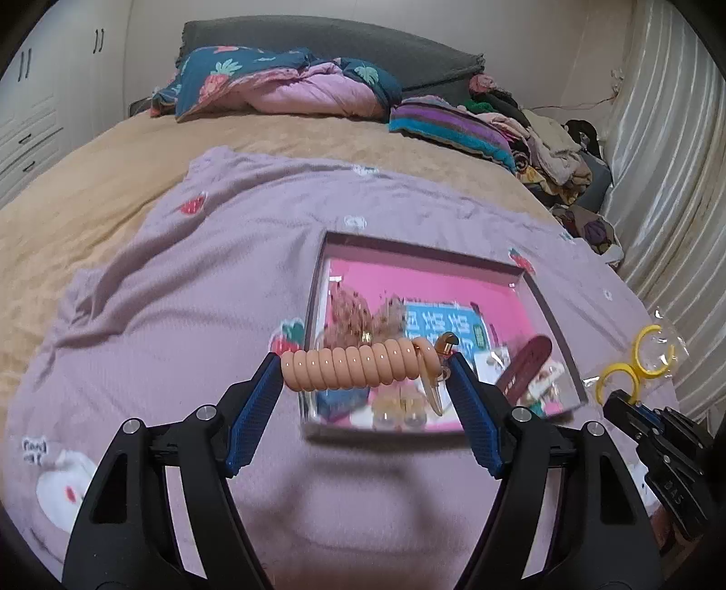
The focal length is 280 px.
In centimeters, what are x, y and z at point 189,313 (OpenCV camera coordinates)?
(-16.8, 2.4, 23.6)

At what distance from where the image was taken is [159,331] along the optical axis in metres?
0.22

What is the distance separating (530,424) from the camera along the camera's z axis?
6.6 cm

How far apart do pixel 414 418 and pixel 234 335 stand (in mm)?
171

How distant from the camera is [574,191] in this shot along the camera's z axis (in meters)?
1.38

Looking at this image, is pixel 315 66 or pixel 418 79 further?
pixel 418 79

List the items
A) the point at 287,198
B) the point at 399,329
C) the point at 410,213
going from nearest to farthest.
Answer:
the point at 399,329, the point at 287,198, the point at 410,213

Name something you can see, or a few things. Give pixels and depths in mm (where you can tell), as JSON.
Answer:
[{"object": "curtain", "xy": [671, 182]}, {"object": "peach coiled hair tie", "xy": [354, 369]}, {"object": "grey box", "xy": [547, 316], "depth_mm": 316}]

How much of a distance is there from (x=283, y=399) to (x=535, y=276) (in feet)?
1.45

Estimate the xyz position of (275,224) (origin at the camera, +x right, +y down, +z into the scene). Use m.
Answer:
(-0.115, -0.086, 0.352)

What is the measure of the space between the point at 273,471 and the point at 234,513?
15.4cm

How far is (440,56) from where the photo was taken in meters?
1.36

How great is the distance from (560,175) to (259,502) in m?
1.92

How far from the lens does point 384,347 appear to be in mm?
111

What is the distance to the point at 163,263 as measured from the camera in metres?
0.26

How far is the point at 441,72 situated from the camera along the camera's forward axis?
142.7 centimetres

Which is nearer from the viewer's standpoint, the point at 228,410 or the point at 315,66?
the point at 228,410

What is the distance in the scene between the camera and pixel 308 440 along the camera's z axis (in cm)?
18.9
